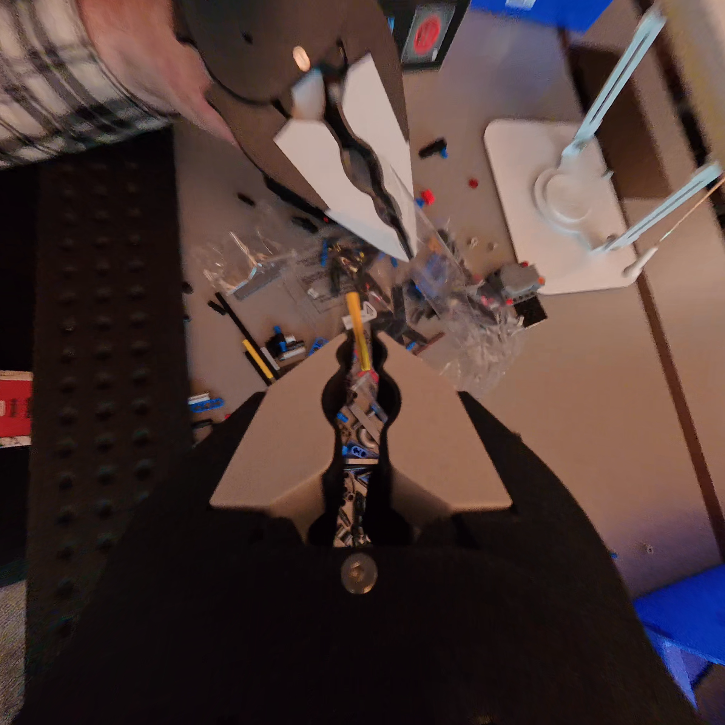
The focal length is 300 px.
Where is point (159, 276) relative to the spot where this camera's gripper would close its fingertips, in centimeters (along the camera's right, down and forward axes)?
(-16.1, -5.3, 8.8)

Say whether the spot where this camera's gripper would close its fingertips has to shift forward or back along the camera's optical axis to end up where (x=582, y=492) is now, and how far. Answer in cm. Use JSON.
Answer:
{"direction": "forward", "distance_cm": 15.1}

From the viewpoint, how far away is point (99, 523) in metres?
0.20

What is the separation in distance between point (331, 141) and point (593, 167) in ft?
1.36

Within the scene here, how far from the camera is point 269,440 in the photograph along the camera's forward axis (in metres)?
0.08

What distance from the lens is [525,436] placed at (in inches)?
11.93

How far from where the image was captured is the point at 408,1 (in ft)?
0.96

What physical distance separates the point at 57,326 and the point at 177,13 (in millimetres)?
208

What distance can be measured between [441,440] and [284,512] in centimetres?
4.1

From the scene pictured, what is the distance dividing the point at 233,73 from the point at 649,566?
506 millimetres

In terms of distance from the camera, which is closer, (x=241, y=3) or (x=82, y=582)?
(x=241, y=3)

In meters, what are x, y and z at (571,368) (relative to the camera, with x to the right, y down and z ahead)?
(0.227, 0.007, 0.330)

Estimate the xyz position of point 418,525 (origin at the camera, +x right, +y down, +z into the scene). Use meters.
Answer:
(0.013, 0.039, 0.073)

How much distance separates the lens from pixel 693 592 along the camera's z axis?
0.28m

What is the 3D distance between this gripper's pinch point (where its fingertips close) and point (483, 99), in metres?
0.42

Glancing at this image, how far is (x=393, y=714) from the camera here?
0.120 feet

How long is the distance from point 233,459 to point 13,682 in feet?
4.24

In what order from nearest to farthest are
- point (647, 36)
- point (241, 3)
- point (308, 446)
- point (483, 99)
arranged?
point (308, 446), point (241, 3), point (647, 36), point (483, 99)

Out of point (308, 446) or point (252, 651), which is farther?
point (308, 446)

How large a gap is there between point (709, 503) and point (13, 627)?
1410mm

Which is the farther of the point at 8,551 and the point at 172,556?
the point at 8,551

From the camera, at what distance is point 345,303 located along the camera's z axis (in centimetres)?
29.1

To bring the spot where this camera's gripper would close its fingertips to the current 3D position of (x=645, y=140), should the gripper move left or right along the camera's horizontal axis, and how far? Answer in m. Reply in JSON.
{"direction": "right", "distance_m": 0.401}

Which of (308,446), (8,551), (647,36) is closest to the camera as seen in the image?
(308,446)

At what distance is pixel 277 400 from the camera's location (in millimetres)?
90

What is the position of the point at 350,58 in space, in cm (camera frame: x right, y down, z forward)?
(-0.6, -14.6, 14.6)

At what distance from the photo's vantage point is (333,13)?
13.4 centimetres
